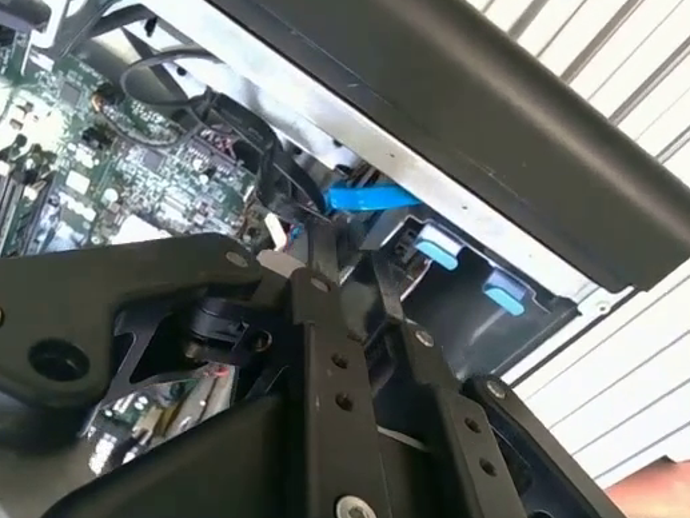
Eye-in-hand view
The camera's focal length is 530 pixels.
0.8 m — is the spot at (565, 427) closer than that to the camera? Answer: Yes
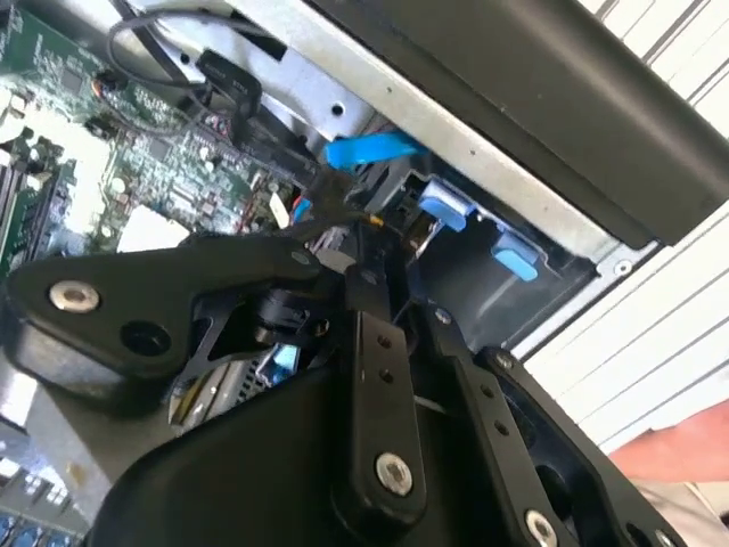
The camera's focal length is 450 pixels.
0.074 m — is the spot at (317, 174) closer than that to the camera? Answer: No
